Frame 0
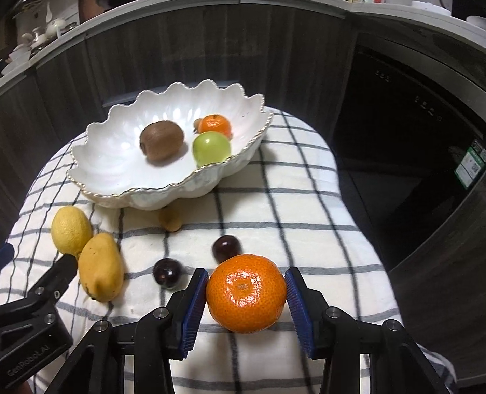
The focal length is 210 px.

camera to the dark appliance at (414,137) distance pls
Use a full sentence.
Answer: Measured from the camera, the dark appliance at (414,137) is 0.354 m away.
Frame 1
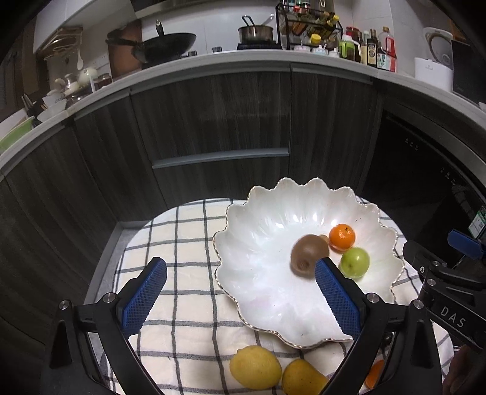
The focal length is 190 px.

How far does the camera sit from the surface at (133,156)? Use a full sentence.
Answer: The distance from the camera to the surface at (133,156) is 0.701 m.
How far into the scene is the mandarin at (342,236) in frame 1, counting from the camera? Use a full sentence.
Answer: The distance between the camera and the mandarin at (342,236) in frame 1 comes out to 0.269 m.
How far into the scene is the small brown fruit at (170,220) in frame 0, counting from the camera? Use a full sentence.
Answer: In camera coordinates, the small brown fruit at (170,220) in frame 0 has a depth of 0.207 m.
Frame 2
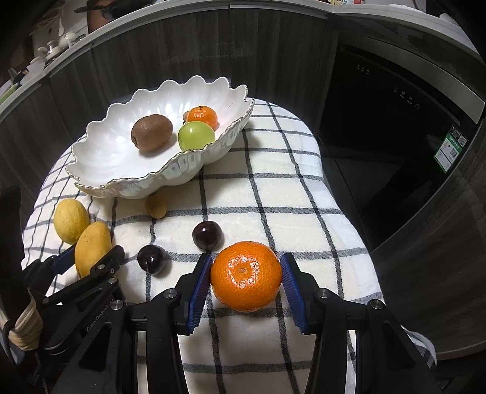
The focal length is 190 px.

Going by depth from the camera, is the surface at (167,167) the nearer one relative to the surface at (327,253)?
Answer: Yep
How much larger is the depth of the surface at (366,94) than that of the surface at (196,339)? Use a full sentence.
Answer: The camera's distance to the surface at (366,94) is greater than its distance to the surface at (196,339) by 0.267 m.
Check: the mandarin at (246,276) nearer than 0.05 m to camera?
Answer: Nope
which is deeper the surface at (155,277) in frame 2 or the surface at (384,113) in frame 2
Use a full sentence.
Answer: Of the surface at (155,277) in frame 2 and the surface at (384,113) in frame 2, the one sitting further away is the surface at (384,113) in frame 2.
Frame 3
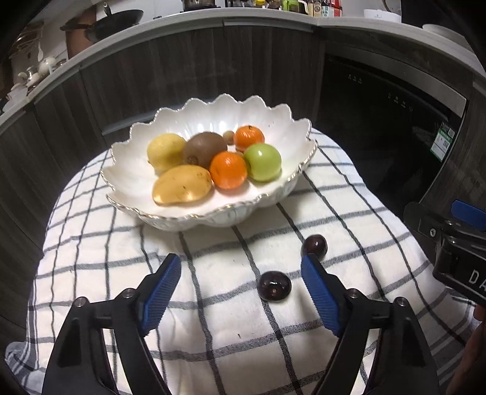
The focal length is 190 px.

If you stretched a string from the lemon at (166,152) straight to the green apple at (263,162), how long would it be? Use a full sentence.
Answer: The 3D distance between the lemon at (166,152) and the green apple at (263,162) comes to 0.132 m.
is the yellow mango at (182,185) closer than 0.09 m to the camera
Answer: Nope
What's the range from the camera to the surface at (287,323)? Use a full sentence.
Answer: Looking through the camera, the surface at (287,323) is about 0.137 m away.
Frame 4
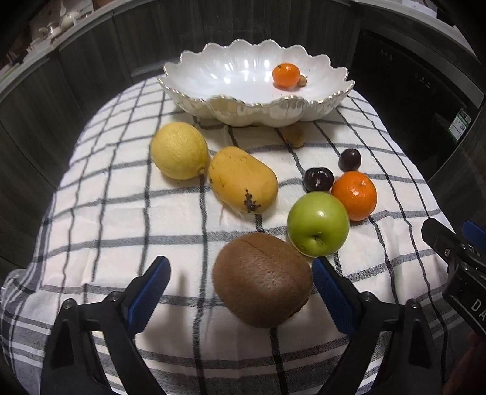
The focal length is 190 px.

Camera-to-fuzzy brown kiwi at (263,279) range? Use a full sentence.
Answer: The camera is separated from the fuzzy brown kiwi at (263,279) by 0.093 m.
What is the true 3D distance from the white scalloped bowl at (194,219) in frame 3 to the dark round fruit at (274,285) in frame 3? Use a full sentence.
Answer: Taking depth into account, the white scalloped bowl at (194,219) in frame 3 and the dark round fruit at (274,285) in frame 3 are 0.085 m apart.
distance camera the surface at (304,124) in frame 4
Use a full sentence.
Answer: The distance from the camera to the surface at (304,124) in frame 4 is 0.230 m.
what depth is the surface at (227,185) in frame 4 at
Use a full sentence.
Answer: The estimated depth of the surface at (227,185) in frame 4 from the camera is 0.144 m.
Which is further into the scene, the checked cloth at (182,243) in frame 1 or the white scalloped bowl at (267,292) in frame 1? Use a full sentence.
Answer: Of the checked cloth at (182,243) in frame 1 and the white scalloped bowl at (267,292) in frame 1, the one with the larger depth is the checked cloth.
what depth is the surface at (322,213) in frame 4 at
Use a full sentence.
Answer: Relative to the camera, the surface at (322,213) in frame 4 sits at a depth of 0.115 m.
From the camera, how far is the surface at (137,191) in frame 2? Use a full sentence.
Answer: The surface at (137,191) in frame 2 lies at roughly 0.159 m from the camera.
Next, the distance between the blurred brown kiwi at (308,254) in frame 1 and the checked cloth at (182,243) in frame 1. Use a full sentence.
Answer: The real-world distance between the blurred brown kiwi at (308,254) in frame 1 and the checked cloth at (182,243) in frame 1 is approximately 0.228 m.
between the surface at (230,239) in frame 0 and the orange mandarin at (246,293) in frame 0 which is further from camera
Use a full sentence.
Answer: In terms of distance to the camera, between the surface at (230,239) in frame 0 and the orange mandarin at (246,293) in frame 0 the larger belongs to the surface at (230,239) in frame 0.
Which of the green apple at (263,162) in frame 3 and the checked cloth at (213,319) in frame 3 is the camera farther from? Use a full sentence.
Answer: Of the green apple at (263,162) in frame 3 and the checked cloth at (213,319) in frame 3, the one with the larger depth is the green apple.
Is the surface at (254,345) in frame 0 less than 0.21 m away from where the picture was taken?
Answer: Yep
